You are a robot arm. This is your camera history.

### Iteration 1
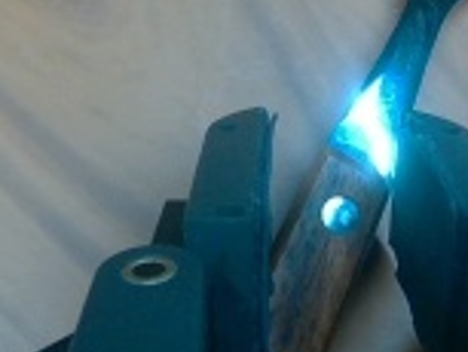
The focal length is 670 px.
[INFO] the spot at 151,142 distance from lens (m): 0.113
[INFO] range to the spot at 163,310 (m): 0.064
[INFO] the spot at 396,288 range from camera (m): 0.109

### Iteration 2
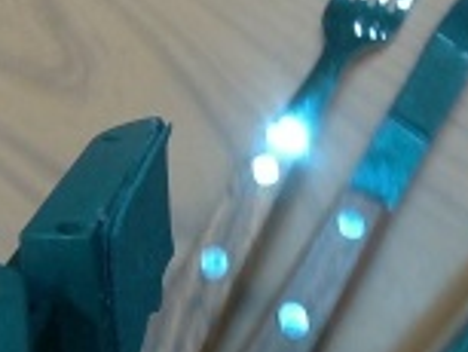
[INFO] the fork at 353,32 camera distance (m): 0.195
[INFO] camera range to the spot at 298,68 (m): 0.191
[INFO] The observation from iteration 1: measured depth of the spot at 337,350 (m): 0.107
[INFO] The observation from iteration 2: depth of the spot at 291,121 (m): 0.178
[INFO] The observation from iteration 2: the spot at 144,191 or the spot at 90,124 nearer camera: spot at 144,191
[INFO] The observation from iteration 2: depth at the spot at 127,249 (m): 0.082
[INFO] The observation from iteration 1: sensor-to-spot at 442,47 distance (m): 0.125
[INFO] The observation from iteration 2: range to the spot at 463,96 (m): 0.181
